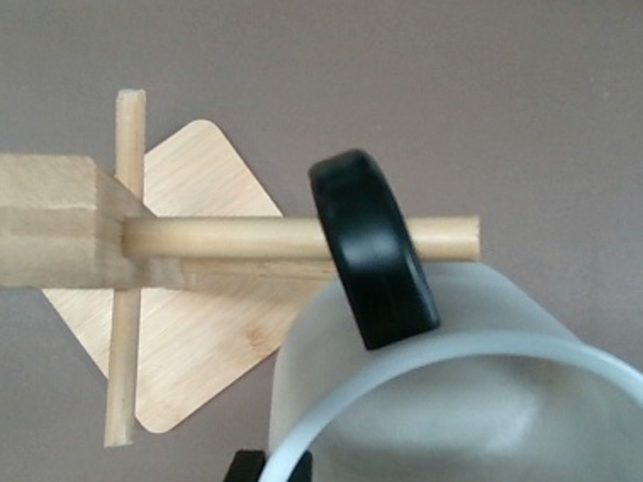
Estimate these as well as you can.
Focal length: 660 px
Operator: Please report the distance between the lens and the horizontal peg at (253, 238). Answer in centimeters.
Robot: 15.4 centimeters or so.
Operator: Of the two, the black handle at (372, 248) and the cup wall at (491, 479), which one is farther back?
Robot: Looks like the cup wall.
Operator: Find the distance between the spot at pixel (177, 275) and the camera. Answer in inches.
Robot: The camera is 13.3 inches from the spot at pixel (177, 275).
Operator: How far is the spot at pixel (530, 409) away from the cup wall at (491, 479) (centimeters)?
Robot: It comes to 2.5 centimeters.
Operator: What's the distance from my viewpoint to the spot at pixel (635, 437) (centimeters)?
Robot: Estimated at 15.5 centimeters.
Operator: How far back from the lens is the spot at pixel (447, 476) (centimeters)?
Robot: Its depth is about 21.4 centimeters.
